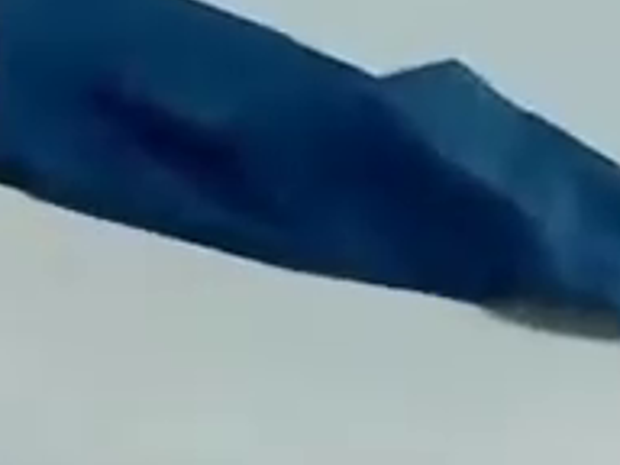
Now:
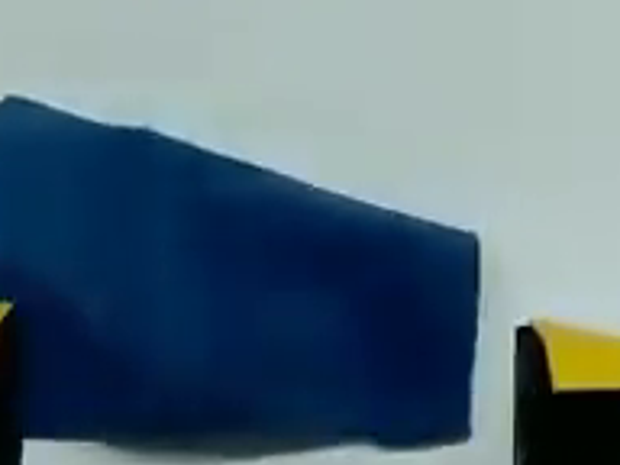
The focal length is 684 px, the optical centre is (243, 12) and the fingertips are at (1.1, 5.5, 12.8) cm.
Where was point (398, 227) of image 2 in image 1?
out of view
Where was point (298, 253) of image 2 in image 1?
out of view
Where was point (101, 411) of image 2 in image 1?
[484, 285]
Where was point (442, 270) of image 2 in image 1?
out of view
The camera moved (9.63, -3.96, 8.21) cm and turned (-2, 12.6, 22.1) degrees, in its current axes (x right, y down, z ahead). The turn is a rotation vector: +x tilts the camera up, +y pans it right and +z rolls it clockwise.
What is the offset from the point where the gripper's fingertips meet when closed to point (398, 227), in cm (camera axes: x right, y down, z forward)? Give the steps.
Match in image 1: out of view, so can't triangulate
Depth by eye: about 15.4 cm
Right of the camera: about 3.7 cm
Down from the camera: about 5.1 cm
Offset = (right, down, depth) - fingertips = (3.7, 5.1, 15.4) - (1.1, 5.5, 12.8) = (2.6, -0.4, 2.6) cm
Between the fingers? no
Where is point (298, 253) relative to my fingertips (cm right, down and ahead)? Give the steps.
Match in image 1: out of view, so can't triangulate
Depth by eye: about 15.7 cm
Right of the camera: about 1.3 cm
Down from the camera: about 5.8 cm
Offset = (right, down, depth) - fingertips = (1.3, 5.8, 15.7) - (1.1, 5.5, 12.8) = (0.2, 0.3, 2.9) cm
Between the fingers? no
